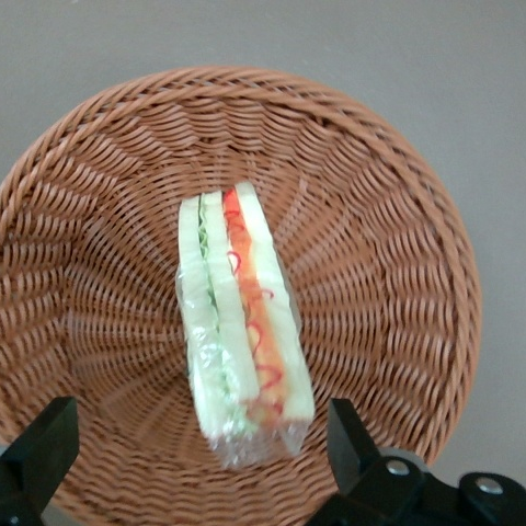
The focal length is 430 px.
Please say whether the sandwich at pixel (x=240, y=329) lies to the right of the robot's hand.
yes
how far is the sandwich at pixel (x=240, y=329) off the gripper line vertically in the hand cam
Report lengths in centimeters.
To bring the jaws onto the sandwich at pixel (x=240, y=329) vertically in the wrist view, the gripper should travel 2.1 cm up.
Say the depth of the sandwich at pixel (x=240, y=329). Report lengths in centimeters.
The range from the camera to the sandwich at pixel (x=240, y=329) is 18.9 cm.
